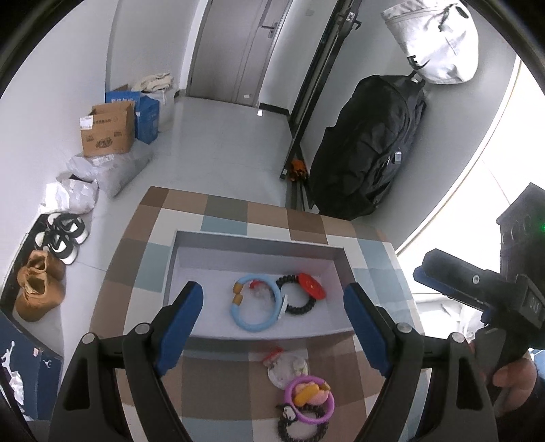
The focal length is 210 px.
Prompt: In the actual world, the grey open box at (259, 243) is how far from the checked tablecloth at (220, 207)? Round it.
Response: roughly 0.12 m

Prompt: By what amount is the checked tablecloth at (220, 207) deeper than the red charm at (311, 287)? Round it.
Response: By about 0.07 m.

Prompt: Nearer to camera: the black backpack at (367, 142), or the grey open box at (259, 243)?
Response: The grey open box is closer.

